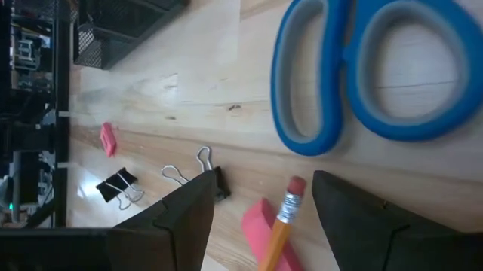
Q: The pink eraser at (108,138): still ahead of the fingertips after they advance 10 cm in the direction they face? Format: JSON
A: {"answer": true}
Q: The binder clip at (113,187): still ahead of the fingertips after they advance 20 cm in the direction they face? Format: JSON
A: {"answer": false}
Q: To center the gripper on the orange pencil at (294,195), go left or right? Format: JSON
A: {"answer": "right"}
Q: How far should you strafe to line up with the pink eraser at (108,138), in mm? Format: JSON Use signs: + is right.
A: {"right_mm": -179}
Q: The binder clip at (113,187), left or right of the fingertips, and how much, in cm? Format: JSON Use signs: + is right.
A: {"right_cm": -13.7}
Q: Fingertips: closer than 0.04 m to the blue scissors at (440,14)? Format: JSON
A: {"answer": false}
